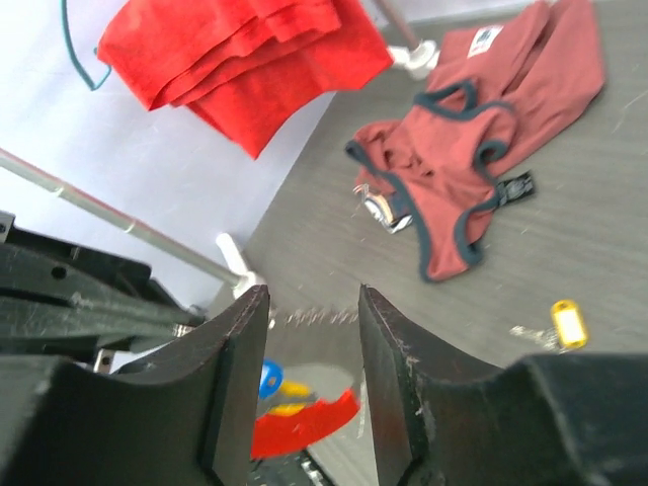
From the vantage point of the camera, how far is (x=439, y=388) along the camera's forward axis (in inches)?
2.03

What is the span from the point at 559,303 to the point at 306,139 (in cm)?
62.6

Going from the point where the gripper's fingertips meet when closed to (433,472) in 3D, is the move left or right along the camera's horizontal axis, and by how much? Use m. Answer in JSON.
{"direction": "right", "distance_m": 0.021}

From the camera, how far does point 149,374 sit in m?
0.067

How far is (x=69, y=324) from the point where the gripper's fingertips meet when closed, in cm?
14.4

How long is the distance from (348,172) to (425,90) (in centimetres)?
18.5

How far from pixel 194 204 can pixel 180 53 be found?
0.346 meters

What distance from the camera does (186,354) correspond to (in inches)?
3.26

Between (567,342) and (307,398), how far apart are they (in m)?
0.279

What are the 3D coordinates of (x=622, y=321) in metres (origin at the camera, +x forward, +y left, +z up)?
(0.358, -0.277, -0.067)

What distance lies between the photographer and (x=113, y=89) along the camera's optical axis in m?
0.672

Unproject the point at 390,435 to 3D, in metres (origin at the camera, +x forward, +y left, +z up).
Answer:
(0.087, -0.016, -0.041)

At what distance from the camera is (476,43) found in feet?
1.823

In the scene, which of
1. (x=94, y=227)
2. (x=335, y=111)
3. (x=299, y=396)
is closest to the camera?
(x=299, y=396)

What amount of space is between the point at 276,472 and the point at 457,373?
565mm

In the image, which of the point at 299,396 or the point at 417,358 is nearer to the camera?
the point at 417,358

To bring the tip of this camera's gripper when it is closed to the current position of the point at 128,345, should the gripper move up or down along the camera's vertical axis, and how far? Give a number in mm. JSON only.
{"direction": "down", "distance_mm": 46}

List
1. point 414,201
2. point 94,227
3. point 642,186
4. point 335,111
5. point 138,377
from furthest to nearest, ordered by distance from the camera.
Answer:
point 335,111
point 94,227
point 414,201
point 642,186
point 138,377

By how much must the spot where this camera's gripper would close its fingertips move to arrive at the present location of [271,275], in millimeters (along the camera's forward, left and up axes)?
(588, 84, -35)

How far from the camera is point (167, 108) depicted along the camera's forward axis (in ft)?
2.386

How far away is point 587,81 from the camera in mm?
455

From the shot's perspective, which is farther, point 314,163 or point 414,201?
point 314,163

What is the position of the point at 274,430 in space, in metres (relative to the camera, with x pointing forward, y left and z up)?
(0.234, 0.026, -0.108)

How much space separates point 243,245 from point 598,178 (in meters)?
0.669

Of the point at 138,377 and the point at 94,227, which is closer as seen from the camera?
the point at 138,377

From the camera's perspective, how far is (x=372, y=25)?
50.8 centimetres

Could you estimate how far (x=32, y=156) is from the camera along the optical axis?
2.108 feet
